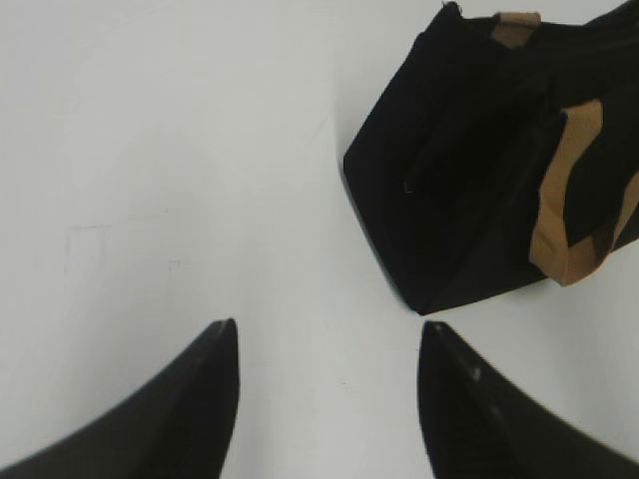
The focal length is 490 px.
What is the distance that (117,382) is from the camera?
309 mm

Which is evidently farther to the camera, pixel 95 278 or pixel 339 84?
pixel 339 84

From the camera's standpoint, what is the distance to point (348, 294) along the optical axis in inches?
14.35

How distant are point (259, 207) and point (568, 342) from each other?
263 millimetres

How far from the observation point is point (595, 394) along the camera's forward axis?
36.8 centimetres

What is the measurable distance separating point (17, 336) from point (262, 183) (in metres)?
0.198

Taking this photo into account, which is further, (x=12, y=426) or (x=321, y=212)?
(x=321, y=212)

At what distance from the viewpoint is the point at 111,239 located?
1.164 ft

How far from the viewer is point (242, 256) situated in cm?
36.5

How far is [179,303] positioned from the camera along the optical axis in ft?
1.114

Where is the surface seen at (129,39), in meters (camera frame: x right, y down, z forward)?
(-0.177, -0.171, 0.453)

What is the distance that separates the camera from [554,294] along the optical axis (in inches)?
15.89

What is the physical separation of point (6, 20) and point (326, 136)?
306 millimetres

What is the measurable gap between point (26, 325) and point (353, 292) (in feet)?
0.717

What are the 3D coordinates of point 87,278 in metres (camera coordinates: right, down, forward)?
(-0.161, 0.036, 0.337)

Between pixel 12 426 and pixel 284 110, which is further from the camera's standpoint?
pixel 284 110

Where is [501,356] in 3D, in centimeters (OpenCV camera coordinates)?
(13.3, 9.7, 36.5)

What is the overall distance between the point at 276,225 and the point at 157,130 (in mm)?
130

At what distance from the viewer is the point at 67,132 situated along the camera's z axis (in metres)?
0.393

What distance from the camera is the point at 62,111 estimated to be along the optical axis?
40.2 centimetres

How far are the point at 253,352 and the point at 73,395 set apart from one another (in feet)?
0.362
